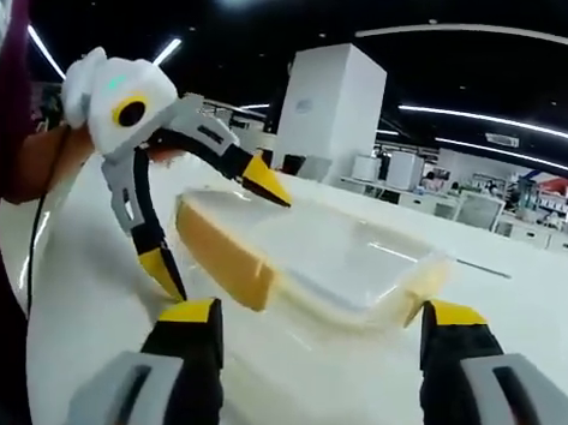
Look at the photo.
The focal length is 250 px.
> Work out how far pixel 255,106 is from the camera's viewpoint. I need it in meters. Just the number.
5.17
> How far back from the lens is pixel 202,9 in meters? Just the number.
2.61
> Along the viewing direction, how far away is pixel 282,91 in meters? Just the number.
3.92
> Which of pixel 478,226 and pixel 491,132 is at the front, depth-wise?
pixel 478,226
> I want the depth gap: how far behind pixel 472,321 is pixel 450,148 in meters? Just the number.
4.74
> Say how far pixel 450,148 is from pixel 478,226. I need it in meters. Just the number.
4.12
